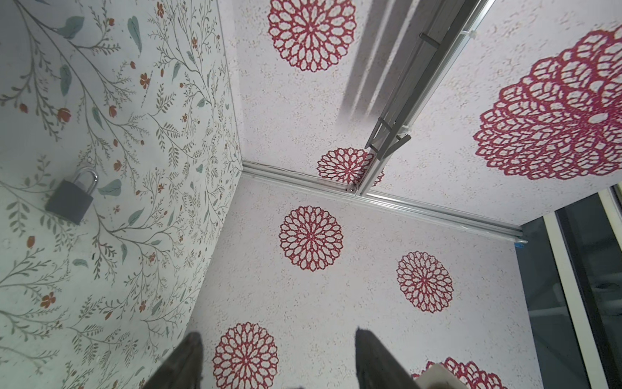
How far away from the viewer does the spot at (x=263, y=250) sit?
approx. 76.1 centimeters
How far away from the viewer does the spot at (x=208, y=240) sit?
approx. 60.7 centimeters
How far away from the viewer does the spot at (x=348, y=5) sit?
approx. 45.8 centimeters
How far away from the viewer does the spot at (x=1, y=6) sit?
approx. 13.8 centimeters
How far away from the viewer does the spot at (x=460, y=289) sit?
approx. 80.6 centimeters
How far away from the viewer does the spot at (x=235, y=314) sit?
approx. 66.7 centimeters
